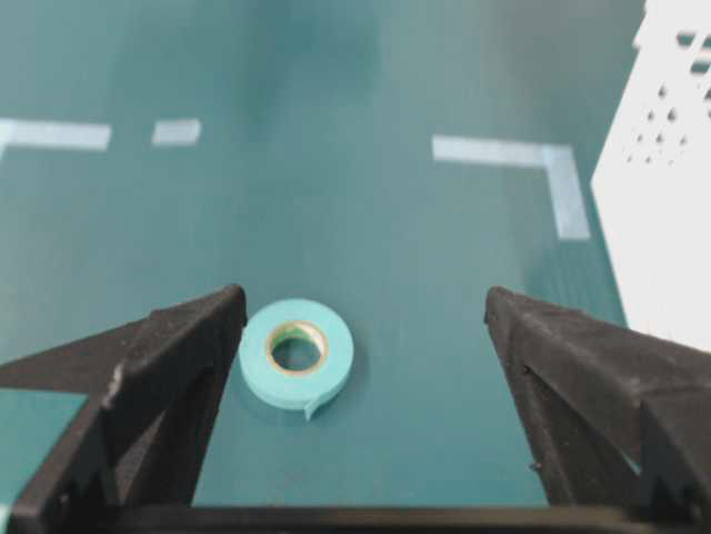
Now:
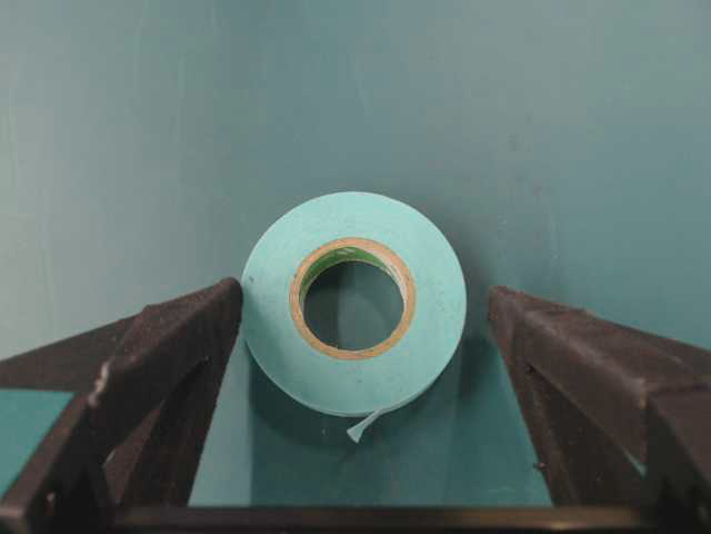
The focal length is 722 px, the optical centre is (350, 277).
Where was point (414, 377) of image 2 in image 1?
[324, 385]
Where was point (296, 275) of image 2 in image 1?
[267, 335]
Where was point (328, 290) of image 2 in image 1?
[282, 350]
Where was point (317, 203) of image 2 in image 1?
[280, 302]
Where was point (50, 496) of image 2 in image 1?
on the gripper
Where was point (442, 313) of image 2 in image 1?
[339, 356]
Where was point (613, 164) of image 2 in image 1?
[432, 297]
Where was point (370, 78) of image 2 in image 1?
[311, 250]
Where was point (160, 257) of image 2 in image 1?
hidden
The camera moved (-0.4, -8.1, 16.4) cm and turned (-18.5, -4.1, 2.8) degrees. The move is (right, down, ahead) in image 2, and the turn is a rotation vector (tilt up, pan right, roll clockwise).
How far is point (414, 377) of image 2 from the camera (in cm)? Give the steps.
Same point in image 1: (324, 385)
Lens distortion: small
With the camera's turn undone = (324, 385) rotated by (18.5, 4.1, -2.8) degrees = (376, 150)
Disparity in y = 150 - 377 = -227 px
Pixels from centre = 150 - 277 = -127 px
Depth = (focal length * move down - pixels from centre * move ahead) / disparity = (722 * (-8.1) - (-127) * 16.4) / (-227) = (-5848.2 - (-2082.8)) / (-227) = -3765.4 / (-227) = 16.6 cm
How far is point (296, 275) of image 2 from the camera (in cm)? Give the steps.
Same point in image 1: (267, 335)
Lens distortion: small
With the camera's turn undone = (267, 335) rotated by (18.5, 4.1, -2.8) degrees = (315, 101)
Disparity in y = 101 - 275 = -174 px
Pixels from centre = 101 - 277 = -176 px
Depth = (focal length * move down - pixels from centre * move ahead) / disparity = (722 * (-8.1) - (-176) * 16.4) / (-174) = (-5848.2 - (-2886.4)) / (-174) = -2961.8 / (-174) = 17.0 cm
